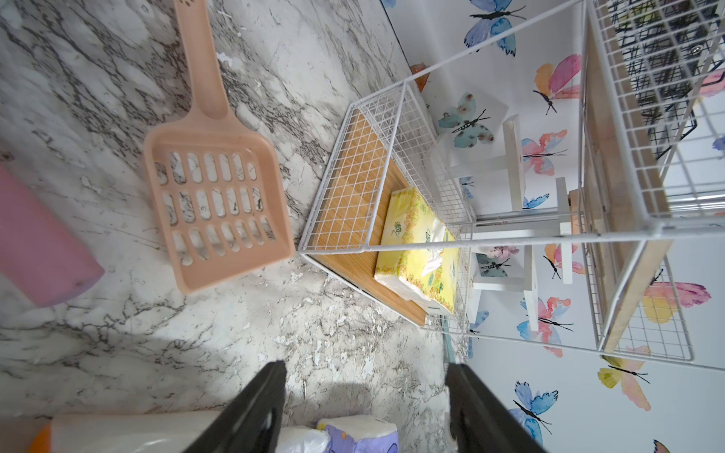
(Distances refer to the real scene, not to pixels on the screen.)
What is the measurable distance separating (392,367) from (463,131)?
1.707 ft

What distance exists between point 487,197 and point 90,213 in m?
0.845

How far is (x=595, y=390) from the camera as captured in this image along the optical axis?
58.6 cm

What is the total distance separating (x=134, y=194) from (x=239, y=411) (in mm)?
147

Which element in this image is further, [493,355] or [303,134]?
[493,355]

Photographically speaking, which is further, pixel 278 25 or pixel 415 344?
pixel 415 344

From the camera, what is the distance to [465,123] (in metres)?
0.597

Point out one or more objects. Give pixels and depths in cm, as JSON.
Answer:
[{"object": "shelf", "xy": [344, 188], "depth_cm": 27.9}]

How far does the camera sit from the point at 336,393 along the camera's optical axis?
27.6cm

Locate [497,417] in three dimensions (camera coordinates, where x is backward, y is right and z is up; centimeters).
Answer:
(-6.5, 3.4, -4.5)

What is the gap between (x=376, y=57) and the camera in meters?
0.379

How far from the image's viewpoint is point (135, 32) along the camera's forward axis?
0.508ft

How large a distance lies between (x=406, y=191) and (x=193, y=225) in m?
0.258

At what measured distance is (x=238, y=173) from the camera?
199 millimetres

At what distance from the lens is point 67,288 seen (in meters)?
0.112

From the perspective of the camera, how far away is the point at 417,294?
0.327 m

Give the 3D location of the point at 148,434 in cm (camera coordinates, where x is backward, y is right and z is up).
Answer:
(-13.1, -11.3, -9.9)

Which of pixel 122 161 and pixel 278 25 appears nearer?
pixel 122 161
